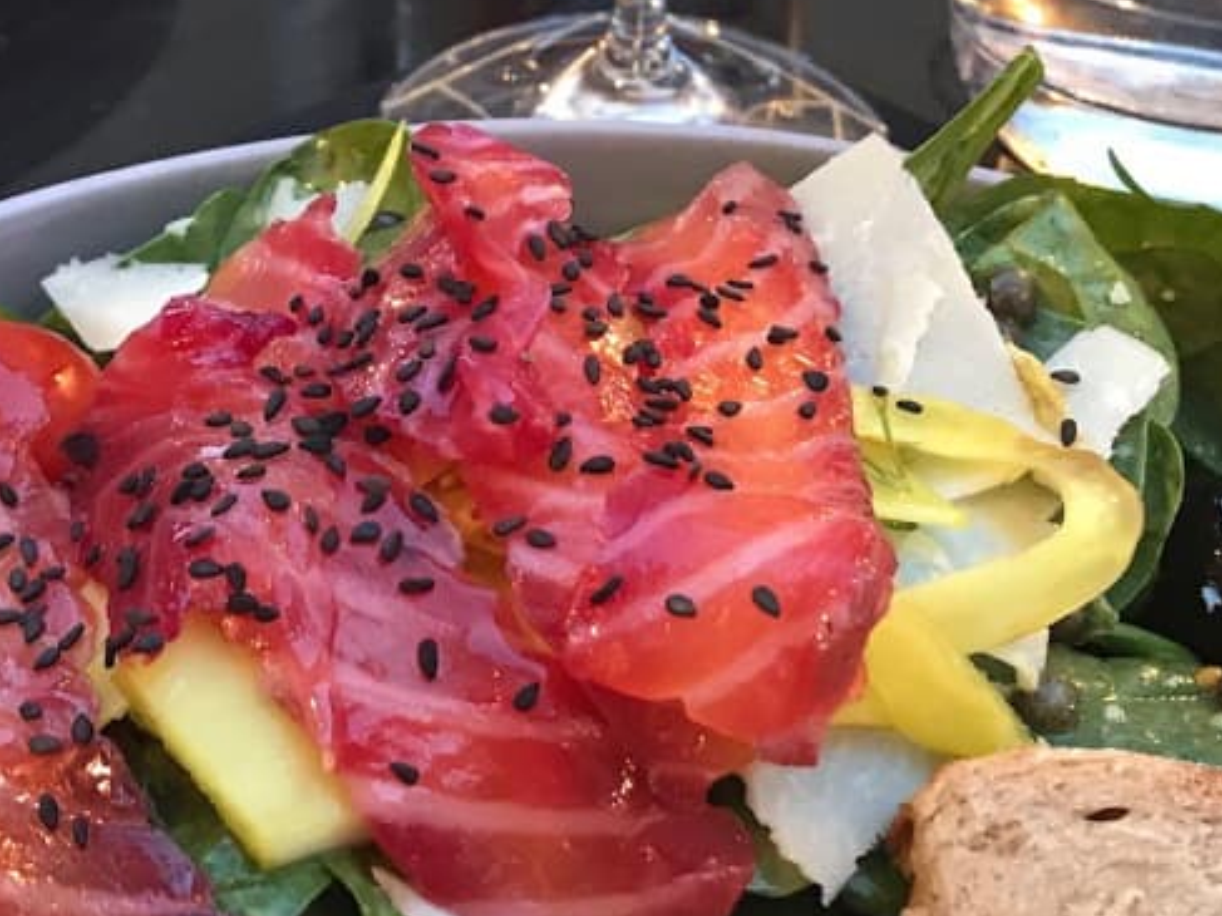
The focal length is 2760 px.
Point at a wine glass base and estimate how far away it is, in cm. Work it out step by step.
Pixel: (603, 91)
Edge pixels: (410, 74), (879, 121)
Size in the image = √((879 − 410)² + (121 − 74)²) = 471 px
Physical size ≈ 5.8 cm
Distance = focal length × physical size ÷ size in the image = 2760 × 5.8 ÷ 471 = 34.0 cm
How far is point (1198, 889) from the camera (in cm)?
20.9
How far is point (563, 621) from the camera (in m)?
0.205
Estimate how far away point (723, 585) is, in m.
0.201
